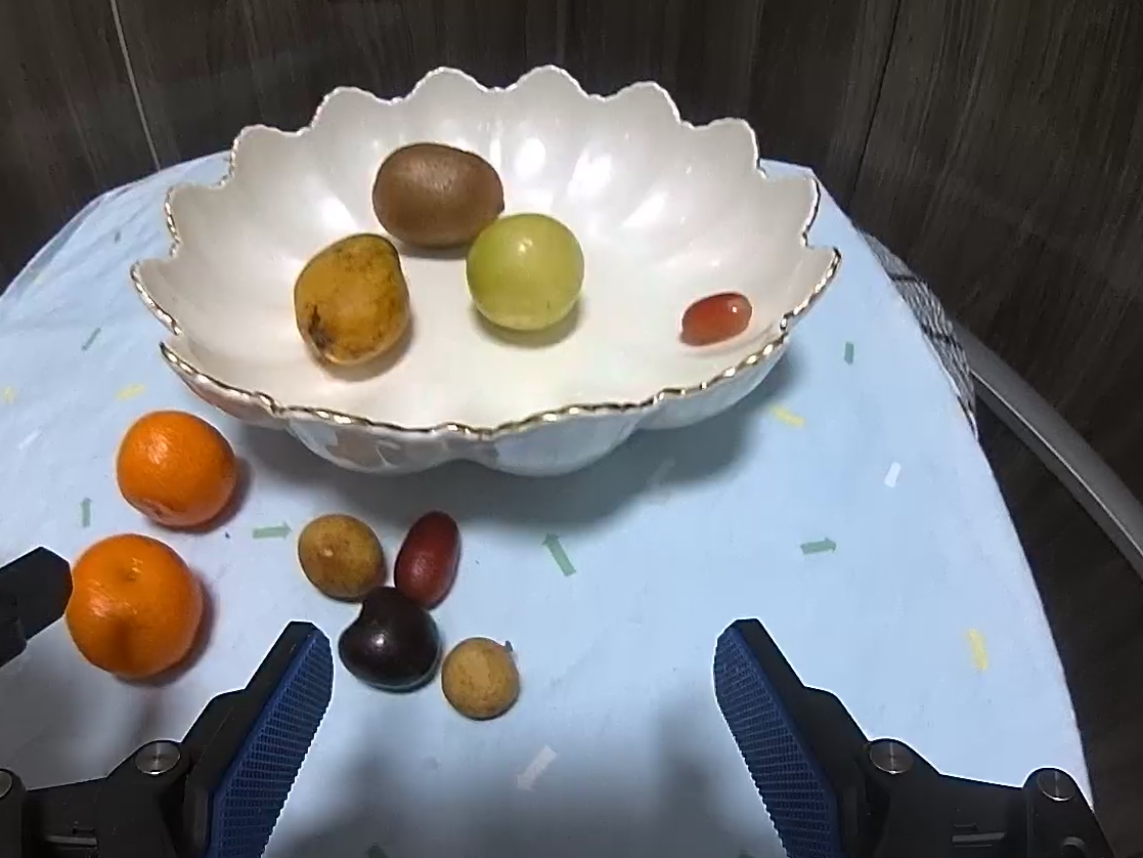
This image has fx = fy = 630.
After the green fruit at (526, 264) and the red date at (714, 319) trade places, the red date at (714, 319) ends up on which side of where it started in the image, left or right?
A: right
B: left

B: left

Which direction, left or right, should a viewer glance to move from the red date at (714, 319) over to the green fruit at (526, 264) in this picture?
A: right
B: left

B: left

